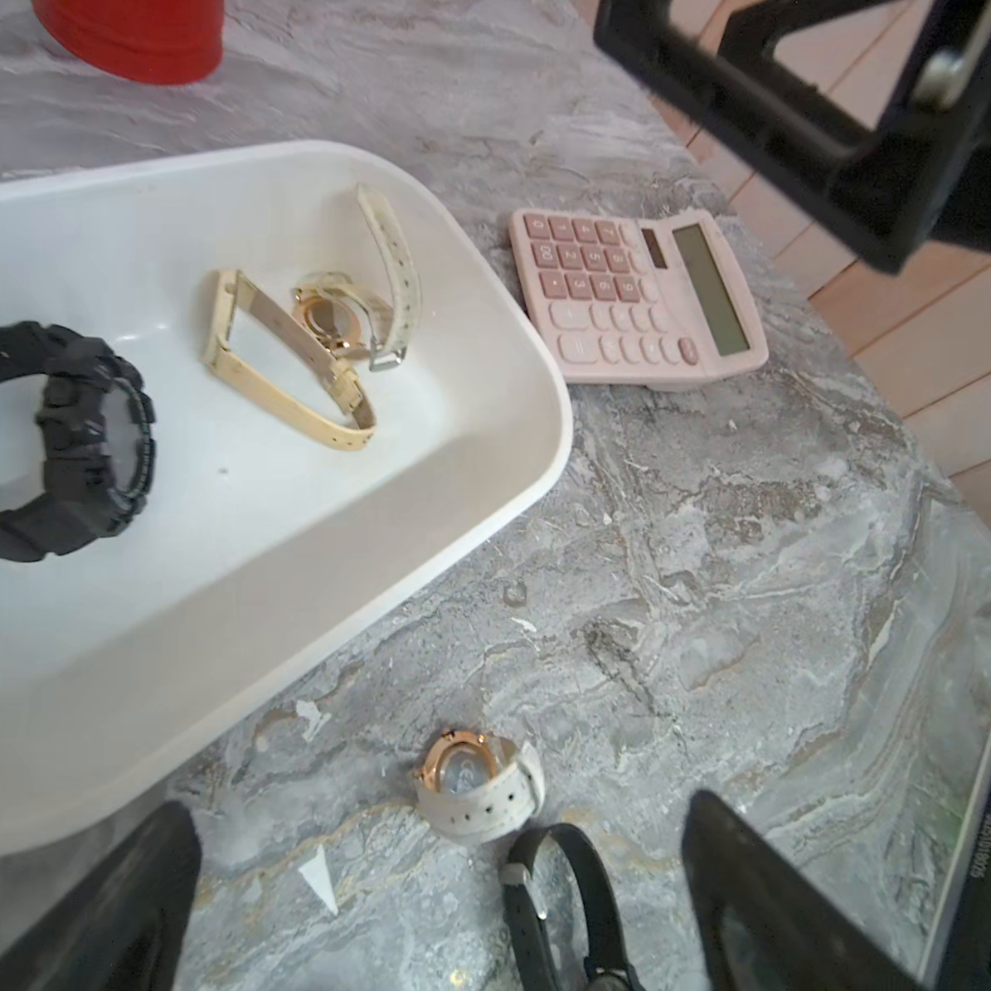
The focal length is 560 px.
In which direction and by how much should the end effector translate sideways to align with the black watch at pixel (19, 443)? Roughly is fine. Looks like 148 mm left.
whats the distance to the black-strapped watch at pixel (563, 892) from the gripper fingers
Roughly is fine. The fingertips are 158 mm from the black-strapped watch at pixel (563, 892).
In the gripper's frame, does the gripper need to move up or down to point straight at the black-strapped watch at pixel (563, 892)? In gripper coordinates, pointing straight at the black-strapped watch at pixel (563, 892) requires the gripper to move down.
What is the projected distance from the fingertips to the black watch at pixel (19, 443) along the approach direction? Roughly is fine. Approximately 122 mm.
